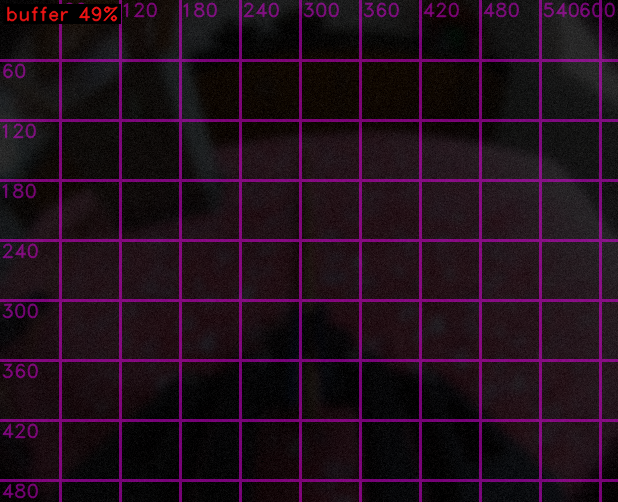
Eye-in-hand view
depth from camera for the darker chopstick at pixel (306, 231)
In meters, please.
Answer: Approximately 0.168 m
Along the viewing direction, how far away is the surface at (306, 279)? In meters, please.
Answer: Approximately 0.142 m
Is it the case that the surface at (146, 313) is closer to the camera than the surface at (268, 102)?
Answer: Yes
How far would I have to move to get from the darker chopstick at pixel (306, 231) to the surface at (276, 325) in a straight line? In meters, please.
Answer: Approximately 0.070 m
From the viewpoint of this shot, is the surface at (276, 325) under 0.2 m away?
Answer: Yes
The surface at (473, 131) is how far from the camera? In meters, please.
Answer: Approximately 1.207 m
